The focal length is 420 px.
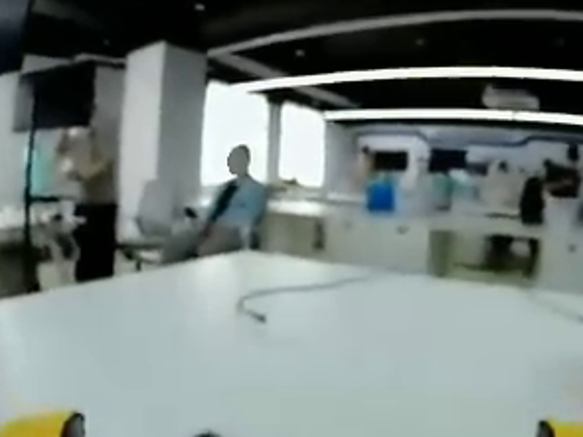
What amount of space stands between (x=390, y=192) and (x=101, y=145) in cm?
238.1

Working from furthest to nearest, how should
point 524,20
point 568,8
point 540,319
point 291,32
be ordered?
point 291,32 → point 524,20 → point 568,8 → point 540,319

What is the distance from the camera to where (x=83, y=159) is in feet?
8.020

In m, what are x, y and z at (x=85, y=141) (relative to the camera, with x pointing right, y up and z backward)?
(-1.339, 0.497, -2.455)

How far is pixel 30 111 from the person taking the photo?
1.718m

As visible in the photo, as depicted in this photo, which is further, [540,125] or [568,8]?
[540,125]

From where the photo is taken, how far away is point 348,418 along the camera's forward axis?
17.38 inches

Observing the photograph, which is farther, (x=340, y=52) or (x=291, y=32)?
(x=340, y=52)

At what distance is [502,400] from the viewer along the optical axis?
1.496 ft

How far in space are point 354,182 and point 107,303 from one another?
5055mm

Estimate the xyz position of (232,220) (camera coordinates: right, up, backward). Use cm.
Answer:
(-41.6, -1.5, -291.9)

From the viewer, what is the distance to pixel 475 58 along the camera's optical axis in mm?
4240

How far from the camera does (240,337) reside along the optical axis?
0.689 m

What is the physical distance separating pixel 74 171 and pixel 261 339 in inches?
87.23

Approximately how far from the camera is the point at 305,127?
5.752 meters

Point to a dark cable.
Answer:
(281, 289)

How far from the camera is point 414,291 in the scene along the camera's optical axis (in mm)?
1008

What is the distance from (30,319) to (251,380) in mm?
460
